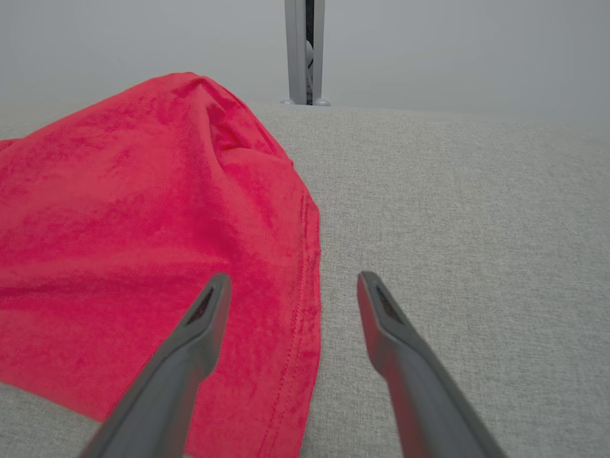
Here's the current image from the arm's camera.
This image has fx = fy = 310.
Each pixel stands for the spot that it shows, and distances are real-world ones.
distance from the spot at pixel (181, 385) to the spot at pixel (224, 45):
66.3 cm
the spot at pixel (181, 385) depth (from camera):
6.5 cm
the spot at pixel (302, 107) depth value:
39.2 cm
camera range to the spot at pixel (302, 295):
18.1 cm
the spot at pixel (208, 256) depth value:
19.3 cm
